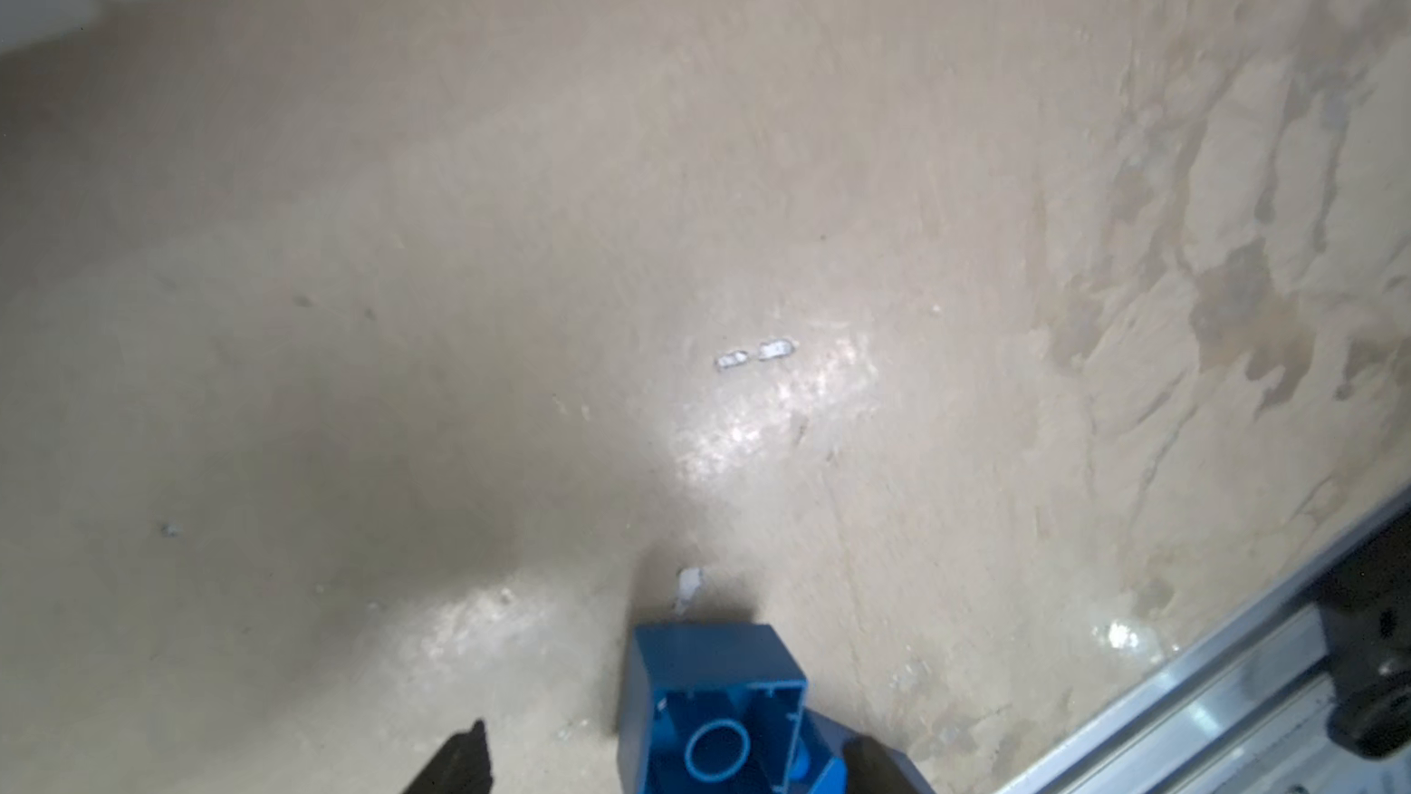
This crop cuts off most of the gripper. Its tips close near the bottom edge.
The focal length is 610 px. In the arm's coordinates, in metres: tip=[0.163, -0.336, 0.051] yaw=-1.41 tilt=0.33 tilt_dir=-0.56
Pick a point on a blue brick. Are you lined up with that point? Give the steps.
Blue brick: pixel (712, 702)
Going straight down, the gripper lands at: (629, 683)
Gap right in the picture: about 0.016 m
Gap up in the picture: about -0.006 m
Picture right, in the arm's axes = (cos(yaw), sin(yaw)) = (cos(-1.41), sin(-1.41)) = (0.160, -0.987)
Picture up, in the arm's axes = (-sin(yaw), cos(yaw)) = (0.987, 0.160)
Move = gap right * picture right + gap up * picture up = 0.016 * (0.160, -0.987) + (-0.006) * (0.987, 0.160) = (-0.003, -0.017) m
New position = tip + move = (0.163, -0.336) + (-0.003, -0.017) = (0.160, -0.353) m
Distance to move = sqrt((-0.003)^2 + (-0.017)^2) = 0.017 m
Lined up (within 0.02 m)? 0.017 < 0.02, so yes
